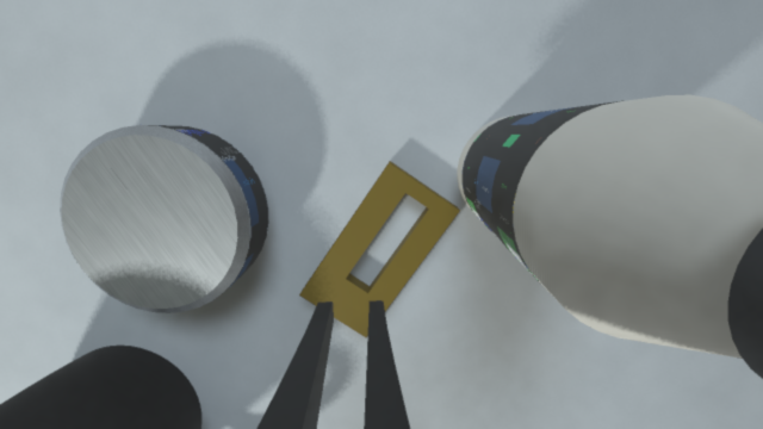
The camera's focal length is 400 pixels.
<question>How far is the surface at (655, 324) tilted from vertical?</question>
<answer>Roughly 23°</answer>
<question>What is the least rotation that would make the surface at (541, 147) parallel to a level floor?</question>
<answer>Roughly 89°</answer>
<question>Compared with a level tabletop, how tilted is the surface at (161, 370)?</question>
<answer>Roughly 83°</answer>
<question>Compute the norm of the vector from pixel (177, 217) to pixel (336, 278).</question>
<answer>Roughly 8 centimeters</answer>
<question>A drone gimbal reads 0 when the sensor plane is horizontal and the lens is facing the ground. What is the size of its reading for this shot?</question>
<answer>Roughly 12°</answer>
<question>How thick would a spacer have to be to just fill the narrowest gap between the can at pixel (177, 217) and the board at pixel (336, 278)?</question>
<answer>Roughly 3 centimeters</answer>
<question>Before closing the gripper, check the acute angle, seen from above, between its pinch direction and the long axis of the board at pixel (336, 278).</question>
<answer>Roughly 55°</answer>
